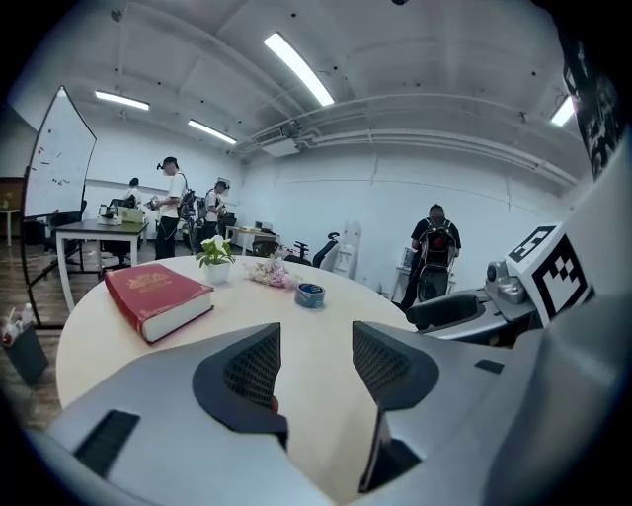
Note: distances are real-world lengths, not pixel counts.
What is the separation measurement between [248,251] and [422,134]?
4.767 meters

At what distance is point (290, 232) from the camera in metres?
3.666

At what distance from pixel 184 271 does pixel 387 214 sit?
2.863 meters

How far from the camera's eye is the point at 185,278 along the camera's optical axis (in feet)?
1.008

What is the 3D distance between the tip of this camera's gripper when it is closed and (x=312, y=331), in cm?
23.7

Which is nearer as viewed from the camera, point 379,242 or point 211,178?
point 379,242

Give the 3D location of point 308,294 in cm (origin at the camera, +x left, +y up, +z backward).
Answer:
(1.9, -11.6, -41.1)

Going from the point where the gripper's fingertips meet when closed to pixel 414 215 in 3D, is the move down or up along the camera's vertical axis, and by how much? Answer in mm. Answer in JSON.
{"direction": "up", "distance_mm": 701}

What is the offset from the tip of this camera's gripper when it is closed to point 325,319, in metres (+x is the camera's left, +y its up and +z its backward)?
(-0.018, -0.122, -0.262)

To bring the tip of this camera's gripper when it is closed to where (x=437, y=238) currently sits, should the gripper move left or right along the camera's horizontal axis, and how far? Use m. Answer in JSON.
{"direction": "right", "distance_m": 1.238}

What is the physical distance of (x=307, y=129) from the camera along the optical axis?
2702 millimetres

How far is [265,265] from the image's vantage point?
52.4 cm

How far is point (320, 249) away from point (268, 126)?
3505 millimetres

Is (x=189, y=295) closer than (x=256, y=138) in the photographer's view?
Yes

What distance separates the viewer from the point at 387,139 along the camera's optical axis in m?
2.122

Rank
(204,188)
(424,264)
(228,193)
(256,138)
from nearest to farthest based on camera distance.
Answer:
1. (424,264)
2. (256,138)
3. (204,188)
4. (228,193)

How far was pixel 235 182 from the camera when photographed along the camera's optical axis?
468.1 cm

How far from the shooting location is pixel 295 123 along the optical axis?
7.581ft

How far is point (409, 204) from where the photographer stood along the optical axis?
2341mm

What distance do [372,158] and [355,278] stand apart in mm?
2479

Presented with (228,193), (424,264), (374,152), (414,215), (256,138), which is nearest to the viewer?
(424,264)

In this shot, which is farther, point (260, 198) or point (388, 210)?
point (260, 198)

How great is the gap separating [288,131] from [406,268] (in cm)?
366.4

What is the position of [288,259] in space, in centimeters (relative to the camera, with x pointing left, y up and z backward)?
(45.4, -11.2, -252.2)

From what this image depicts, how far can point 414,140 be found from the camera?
191.8cm

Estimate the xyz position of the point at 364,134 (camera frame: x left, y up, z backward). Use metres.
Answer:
(-0.883, 2.110, -2.189)

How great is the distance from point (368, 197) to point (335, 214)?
77.0 centimetres
